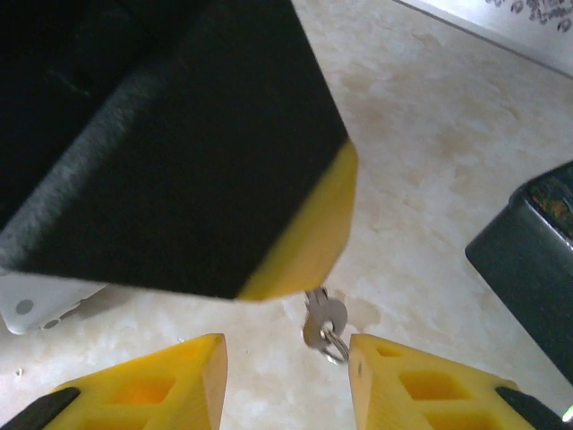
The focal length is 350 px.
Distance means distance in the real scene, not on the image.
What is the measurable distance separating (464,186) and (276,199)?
0.326 metres

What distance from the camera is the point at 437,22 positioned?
1.627 feet

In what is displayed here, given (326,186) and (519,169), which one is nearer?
(326,186)

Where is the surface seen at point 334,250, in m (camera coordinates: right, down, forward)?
(0.011, 0.008, 0.085)

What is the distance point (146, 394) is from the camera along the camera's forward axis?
0.072 metres

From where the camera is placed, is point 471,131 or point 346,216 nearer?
point 346,216

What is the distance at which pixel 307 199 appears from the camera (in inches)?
2.46

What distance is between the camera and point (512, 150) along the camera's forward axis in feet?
1.198

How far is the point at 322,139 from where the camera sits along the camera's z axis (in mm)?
61

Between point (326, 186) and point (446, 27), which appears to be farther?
point (446, 27)

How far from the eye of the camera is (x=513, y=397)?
0.061 meters

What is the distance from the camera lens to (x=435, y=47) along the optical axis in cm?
46.3

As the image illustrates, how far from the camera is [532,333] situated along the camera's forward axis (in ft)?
0.845

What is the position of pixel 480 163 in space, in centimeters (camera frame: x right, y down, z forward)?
(19.5, -5.6, 35.2)

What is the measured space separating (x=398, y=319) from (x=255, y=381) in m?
0.114

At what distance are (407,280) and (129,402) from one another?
0.814ft

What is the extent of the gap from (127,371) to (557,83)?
54.8 centimetres

